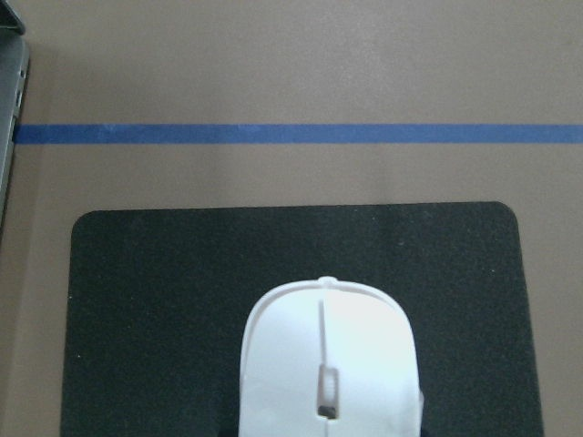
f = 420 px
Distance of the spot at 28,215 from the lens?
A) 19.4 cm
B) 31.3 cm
A
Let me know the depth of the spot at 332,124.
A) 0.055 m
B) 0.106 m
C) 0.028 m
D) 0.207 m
D
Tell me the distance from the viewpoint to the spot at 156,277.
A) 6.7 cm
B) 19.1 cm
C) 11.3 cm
B
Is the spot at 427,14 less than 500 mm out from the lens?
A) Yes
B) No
A
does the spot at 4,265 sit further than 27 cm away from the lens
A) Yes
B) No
B
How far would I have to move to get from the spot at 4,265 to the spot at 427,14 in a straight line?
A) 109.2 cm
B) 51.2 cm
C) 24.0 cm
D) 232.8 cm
C
